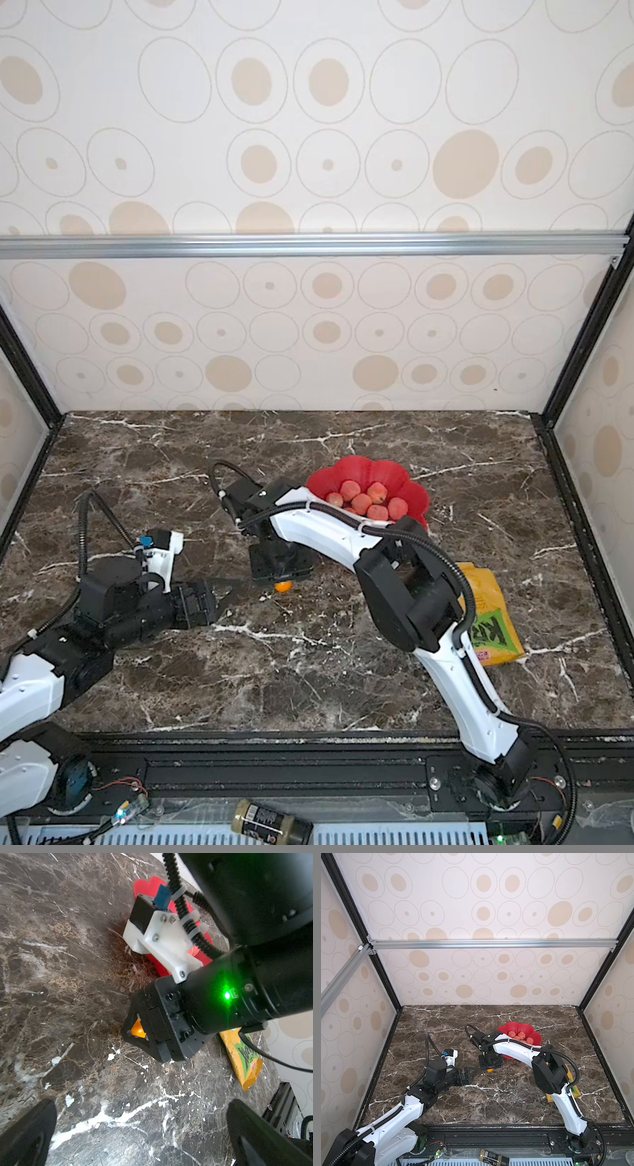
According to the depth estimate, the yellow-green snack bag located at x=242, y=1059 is 397 mm from the camera.
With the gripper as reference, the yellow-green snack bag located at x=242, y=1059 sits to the right.
